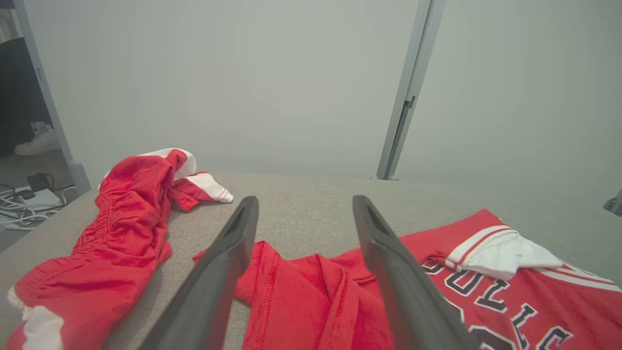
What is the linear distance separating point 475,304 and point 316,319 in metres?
0.157

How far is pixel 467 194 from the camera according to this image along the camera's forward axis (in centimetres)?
45.8

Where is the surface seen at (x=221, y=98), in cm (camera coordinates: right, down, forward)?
(-24.3, -19.6, 66.1)

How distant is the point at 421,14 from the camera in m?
0.606

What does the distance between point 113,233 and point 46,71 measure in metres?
0.701

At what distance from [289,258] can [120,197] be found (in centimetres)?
20.6

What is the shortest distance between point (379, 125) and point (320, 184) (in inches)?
14.76

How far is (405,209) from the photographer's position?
0.376m

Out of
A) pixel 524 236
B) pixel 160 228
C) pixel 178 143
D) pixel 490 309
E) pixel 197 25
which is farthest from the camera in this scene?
pixel 178 143

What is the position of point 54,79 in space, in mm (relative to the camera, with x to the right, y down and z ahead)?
(-684, -242, 609)

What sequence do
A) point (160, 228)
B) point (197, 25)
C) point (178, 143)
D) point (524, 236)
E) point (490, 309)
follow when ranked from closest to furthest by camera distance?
1. point (490, 309)
2. point (160, 228)
3. point (524, 236)
4. point (197, 25)
5. point (178, 143)

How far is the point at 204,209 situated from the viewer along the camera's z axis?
33.4 centimetres

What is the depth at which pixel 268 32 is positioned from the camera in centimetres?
59.9

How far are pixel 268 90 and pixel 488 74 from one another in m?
0.631

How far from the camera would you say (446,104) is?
2.353 ft

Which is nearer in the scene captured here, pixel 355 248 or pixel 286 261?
pixel 286 261

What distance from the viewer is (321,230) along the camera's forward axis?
1.012 ft

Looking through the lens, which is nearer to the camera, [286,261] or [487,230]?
[286,261]

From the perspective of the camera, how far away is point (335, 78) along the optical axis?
657mm

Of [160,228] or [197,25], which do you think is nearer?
[160,228]

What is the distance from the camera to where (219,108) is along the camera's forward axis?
67.2 centimetres

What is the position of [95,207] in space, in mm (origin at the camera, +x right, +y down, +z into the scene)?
(-311, 54, 341)

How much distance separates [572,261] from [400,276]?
40.2 centimetres
